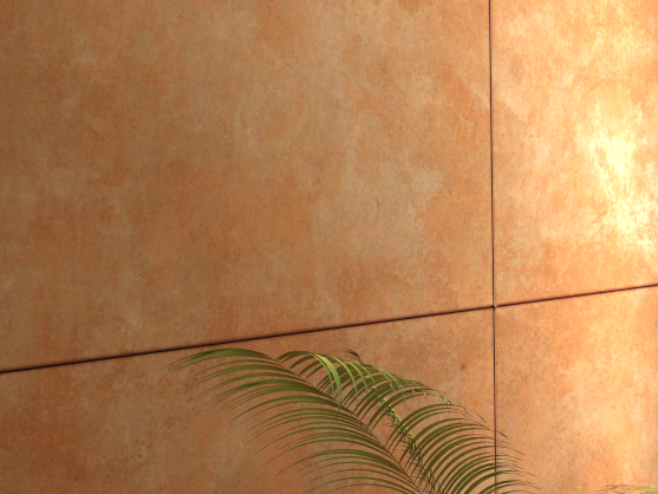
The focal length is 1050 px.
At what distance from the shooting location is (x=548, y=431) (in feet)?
6.90

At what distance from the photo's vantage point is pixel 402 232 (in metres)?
1.81

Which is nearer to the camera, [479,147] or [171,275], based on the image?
[171,275]

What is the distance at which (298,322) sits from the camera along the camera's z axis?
1.66m

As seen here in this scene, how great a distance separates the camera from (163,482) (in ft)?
4.94

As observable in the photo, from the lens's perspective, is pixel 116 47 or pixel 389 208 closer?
pixel 116 47

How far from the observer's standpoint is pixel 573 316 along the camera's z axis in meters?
2.14

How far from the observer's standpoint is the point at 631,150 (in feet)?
7.42

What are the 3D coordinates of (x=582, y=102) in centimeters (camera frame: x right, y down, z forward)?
(51, -29, 214)

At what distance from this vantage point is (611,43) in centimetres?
220

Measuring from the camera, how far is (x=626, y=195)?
2.26 metres

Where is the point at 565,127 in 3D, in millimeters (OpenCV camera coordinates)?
(465, -238, 2108)

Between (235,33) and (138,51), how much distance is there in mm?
175

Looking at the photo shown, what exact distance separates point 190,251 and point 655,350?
1.24m

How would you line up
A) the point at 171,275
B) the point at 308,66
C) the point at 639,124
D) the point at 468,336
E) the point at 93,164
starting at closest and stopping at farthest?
the point at 93,164
the point at 171,275
the point at 308,66
the point at 468,336
the point at 639,124

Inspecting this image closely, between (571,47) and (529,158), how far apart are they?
258mm

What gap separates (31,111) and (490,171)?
3.04ft

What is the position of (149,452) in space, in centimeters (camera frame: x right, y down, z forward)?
(-26, 29, 149)

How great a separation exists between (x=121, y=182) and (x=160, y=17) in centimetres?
24

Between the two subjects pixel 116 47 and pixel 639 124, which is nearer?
pixel 116 47

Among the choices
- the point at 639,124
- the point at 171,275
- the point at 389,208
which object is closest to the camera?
the point at 171,275

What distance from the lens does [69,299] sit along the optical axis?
4.56ft

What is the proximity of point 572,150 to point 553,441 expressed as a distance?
1.88 ft
